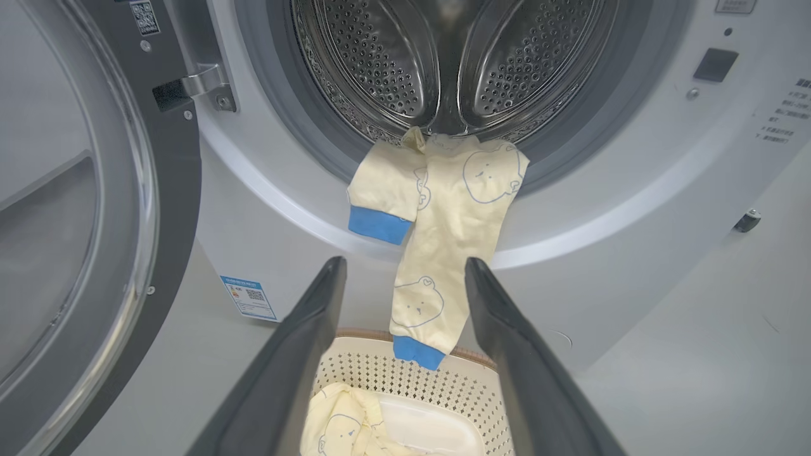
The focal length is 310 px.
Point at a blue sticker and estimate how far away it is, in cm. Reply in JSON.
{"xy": [246, 292], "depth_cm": 43.1}
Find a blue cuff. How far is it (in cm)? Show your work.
Position in the image: (372, 223)
Opposite edges: (349, 216), (406, 233)
Apparent span = sqrt((406 - 349)**2 + (233 - 216)**2) = 59 px
True span ~ 6.0 cm
Distance from the camera = focal length * true span / apparent span = 310 * 6.0 / 59 = 31.5 cm
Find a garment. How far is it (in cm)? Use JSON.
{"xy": [344, 426], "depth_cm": 38.3}
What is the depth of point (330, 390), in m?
0.41
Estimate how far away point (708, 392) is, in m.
0.51
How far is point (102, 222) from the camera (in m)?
0.20
